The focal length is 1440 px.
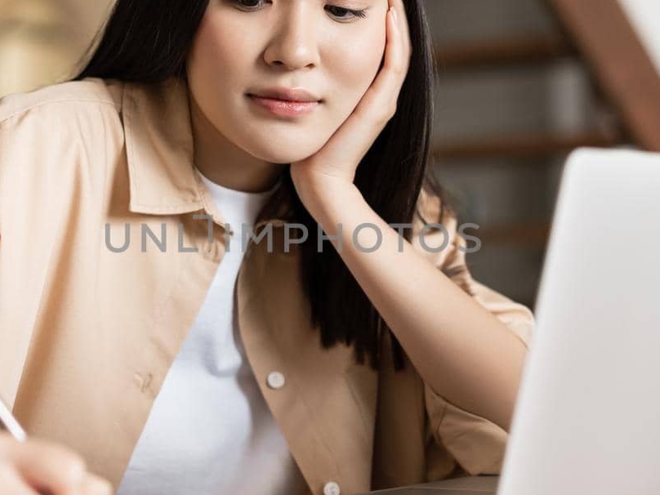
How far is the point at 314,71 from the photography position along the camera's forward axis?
1.31m

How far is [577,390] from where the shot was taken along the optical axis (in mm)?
899

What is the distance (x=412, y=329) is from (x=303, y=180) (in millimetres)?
181

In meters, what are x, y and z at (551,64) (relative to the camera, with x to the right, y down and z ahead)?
(0.74, -0.61, 4.85)

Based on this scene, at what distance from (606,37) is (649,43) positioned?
166cm

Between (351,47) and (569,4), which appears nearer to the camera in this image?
(351,47)

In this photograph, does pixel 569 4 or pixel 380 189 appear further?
pixel 569 4

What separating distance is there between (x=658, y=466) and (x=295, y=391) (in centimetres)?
48

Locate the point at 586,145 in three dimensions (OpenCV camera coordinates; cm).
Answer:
(74, -30, 422)

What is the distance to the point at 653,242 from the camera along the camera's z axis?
0.92 metres

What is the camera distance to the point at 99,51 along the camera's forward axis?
57.4 inches

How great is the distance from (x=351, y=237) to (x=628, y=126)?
9.38ft

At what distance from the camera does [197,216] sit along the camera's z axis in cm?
140

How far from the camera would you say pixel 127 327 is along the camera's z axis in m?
1.37

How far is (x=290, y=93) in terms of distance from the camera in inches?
51.5

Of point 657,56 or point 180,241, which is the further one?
point 657,56

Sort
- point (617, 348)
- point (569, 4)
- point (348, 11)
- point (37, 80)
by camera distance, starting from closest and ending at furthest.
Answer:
point (617, 348)
point (348, 11)
point (569, 4)
point (37, 80)

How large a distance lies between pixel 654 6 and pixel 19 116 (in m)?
4.59

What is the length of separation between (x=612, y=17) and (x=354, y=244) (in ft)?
9.42

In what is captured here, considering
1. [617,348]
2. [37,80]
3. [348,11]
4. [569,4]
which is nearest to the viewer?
[617,348]

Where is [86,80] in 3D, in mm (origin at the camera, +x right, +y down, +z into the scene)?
(-243, -167, 1432)

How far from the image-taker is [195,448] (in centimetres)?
141

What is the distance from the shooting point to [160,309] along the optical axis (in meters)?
1.38
